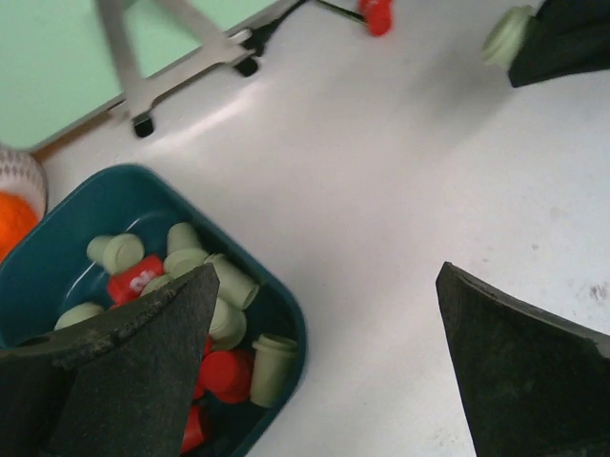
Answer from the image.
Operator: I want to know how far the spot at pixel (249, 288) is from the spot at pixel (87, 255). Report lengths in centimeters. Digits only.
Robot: 16.9
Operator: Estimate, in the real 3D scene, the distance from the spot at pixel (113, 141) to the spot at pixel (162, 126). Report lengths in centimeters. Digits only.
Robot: 6.0
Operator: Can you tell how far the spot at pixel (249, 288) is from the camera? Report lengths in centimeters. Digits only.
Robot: 27.9
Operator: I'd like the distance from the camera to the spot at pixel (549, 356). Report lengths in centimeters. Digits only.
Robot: 7.8
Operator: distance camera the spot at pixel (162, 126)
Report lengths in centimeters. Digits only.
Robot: 40.8
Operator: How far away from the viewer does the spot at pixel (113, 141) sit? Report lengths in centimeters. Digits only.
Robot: 41.5
